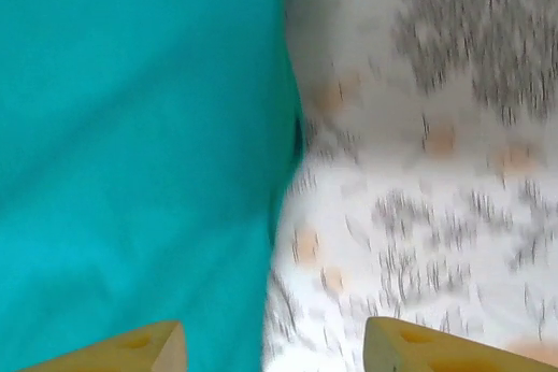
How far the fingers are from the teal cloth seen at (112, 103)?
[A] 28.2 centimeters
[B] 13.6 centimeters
[B]
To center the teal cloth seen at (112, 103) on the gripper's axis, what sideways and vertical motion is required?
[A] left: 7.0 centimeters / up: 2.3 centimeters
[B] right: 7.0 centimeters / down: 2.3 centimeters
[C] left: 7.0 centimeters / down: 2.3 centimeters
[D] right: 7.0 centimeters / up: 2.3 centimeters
[A]
